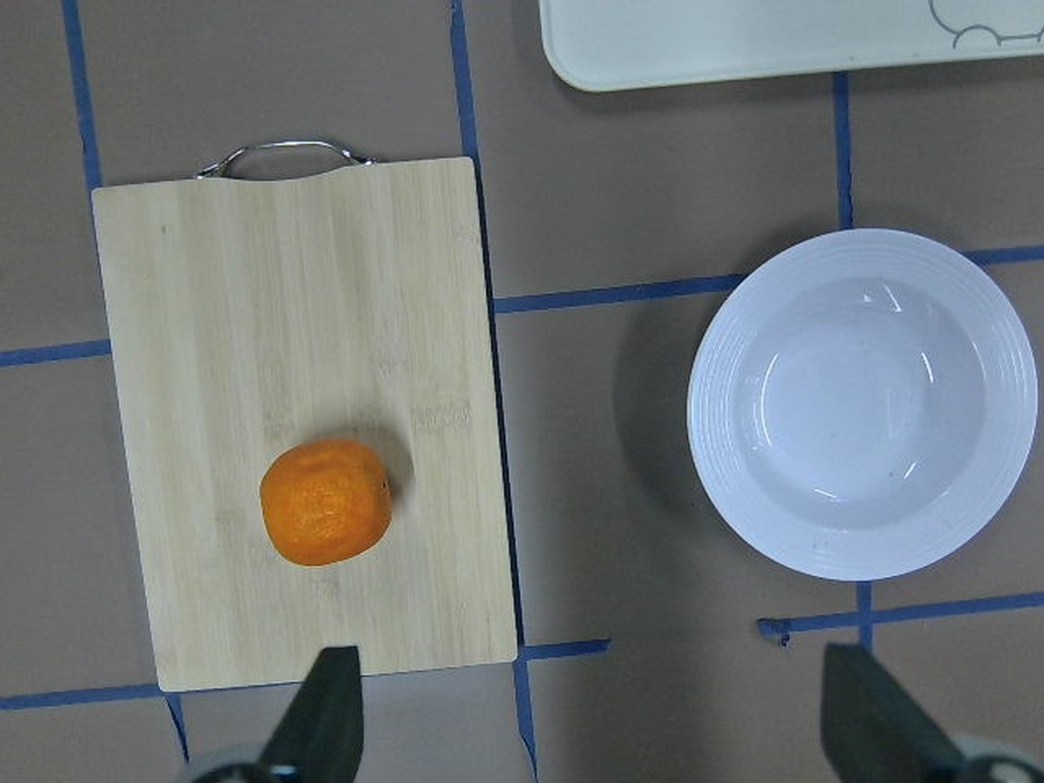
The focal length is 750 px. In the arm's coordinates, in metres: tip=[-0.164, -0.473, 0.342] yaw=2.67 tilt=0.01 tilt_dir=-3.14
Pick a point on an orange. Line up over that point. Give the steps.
Orange: pixel (327, 501)
Where the gripper would land: (538, 428)
Error right in the picture ≈ -0.124 m
Error up in the picture ≈ -0.030 m
Picture right, in the arm's axes = (cos(yaw), sin(yaw)) = (cos(2.67), sin(2.67)) = (-0.891, 0.454)
Picture up, in the arm's axes = (-sin(yaw), cos(yaw)) = (-0.454, -0.891)
Move = error right × picture right + error up × picture up = -0.124 × (-0.891, 0.454) + (-0.030) × (-0.454, -0.891) = (0.124, -0.030) m
Goal = tip + move = (-0.164, -0.473) + (0.124, -0.030) = (-0.040, -0.503) m
Length of the move = √(0.124² + (-0.030)²) = 0.128 m
Lined up before moving (within 0.02 m)? 0.128 ≥ 0.02, so no
